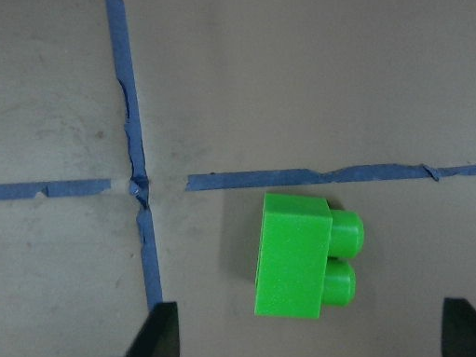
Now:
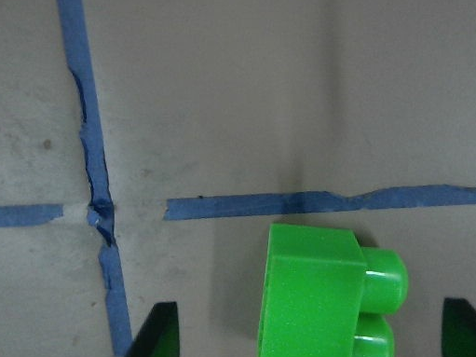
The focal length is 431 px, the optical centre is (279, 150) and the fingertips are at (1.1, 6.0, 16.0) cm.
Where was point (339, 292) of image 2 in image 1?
[313, 240]
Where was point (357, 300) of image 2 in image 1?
[326, 246]
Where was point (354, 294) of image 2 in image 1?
[324, 241]
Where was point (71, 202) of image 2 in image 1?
[116, 177]
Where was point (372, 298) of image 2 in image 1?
[337, 245]
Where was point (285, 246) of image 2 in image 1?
[275, 207]
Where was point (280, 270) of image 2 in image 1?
[271, 224]
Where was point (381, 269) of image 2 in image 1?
[344, 225]
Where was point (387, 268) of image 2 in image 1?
[348, 224]
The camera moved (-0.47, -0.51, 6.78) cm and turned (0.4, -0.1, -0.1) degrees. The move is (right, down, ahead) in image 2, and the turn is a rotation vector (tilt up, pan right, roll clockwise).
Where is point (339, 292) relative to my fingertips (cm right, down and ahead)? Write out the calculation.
In image 1: (313, 240)
Lens distortion: small
Corrected for the turn = (313, 240) rotated by (-0.4, 0.1, 0.1) degrees = (314, 243)
Shift in y = 243 − 292 = -49 px
Pixels from centre = 243 − 150 = 93 px
Depth = (focal length × move down − pixels from centre × move ahead) / shift = (431 × (-0.51) − 93 × 6.78) / (-49) = (-219.81 − 630.54) / (-49) = -850.35 / (-49) = 17.4 cm
Right of the camera = (x − centre x) × depth / focal length = (339 − 279) × 17.4 / 431 = 2.4 cm
Down from the camera = (y − centre y) × depth / focal length = (292 − 150) × 17.4 / 431 = 5.7 cm
Offset = (right, down, depth) − fingertips = (2.4, 5.7, 17.4) − (1.1, 6.0, 16.0) = (1.3, -0.3, 1.4) cm
Between the fingers? maybe
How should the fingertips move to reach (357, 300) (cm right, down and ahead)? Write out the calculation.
In image 1: (326, 246)
Lens distortion: small
Corrected for the turn = (326, 246) rotated by (-0.4, 0.1, 0.1) degrees = (327, 249)
Shift in y = 249 − 300 = -51 px
Pixels from centre = 249 − 150 = 99 px
Depth = (focal length × move down − pixels from centre × move ahead) / shift = (431 × (-0.51) − 99 × 6.78) / (-51) = (-219.81 − 671.22) / (-51) = -891.03 / (-51) = 17.5 cm
Right of the camera = (x − centre x) × depth / focal length = (357 − 279) × 17.5 / 431 = 3.2 cm
Down from the camera = (y − centre y) × depth / focal length = (300 − 150) × 17.5 / 431 = 6.1 cm
Offset = (right, down, depth) − fingertips = (3.2, 6.1, 17.5) − (1.1, 6.0, 16.0) = (2.1, 0.1, 1.5) cm
Between the fingers? no
